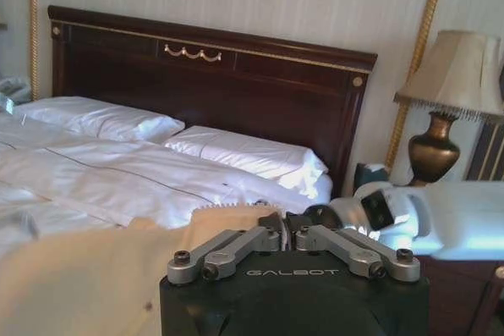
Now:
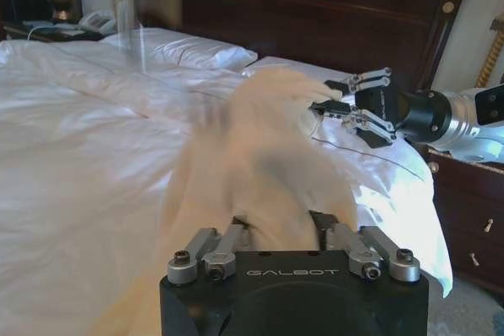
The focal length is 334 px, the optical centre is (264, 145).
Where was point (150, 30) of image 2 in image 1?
[69, 99]
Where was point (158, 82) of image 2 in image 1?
[67, 159]
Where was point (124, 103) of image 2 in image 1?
[22, 184]
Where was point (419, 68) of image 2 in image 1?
[339, 135]
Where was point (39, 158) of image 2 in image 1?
out of view
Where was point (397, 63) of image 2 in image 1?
[320, 130]
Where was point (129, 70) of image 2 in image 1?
[35, 145]
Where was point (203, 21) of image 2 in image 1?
[128, 90]
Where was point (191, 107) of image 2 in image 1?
[102, 186]
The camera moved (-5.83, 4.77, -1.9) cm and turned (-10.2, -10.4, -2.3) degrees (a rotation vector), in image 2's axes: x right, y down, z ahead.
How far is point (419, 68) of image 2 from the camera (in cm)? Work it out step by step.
Match in image 1: (339, 135)
Lens distortion: small
With the camera's turn undone = (339, 135) rotated by (10.2, 10.4, 2.3) degrees = (410, 76)
Parallax in x = 410 − 419 = -9 px, too small to triangulate
Estimated depth ≈ 161.7 cm
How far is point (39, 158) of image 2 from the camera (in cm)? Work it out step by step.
Match in image 1: out of view, so can't triangulate
Estimated depth ≈ 77.6 cm
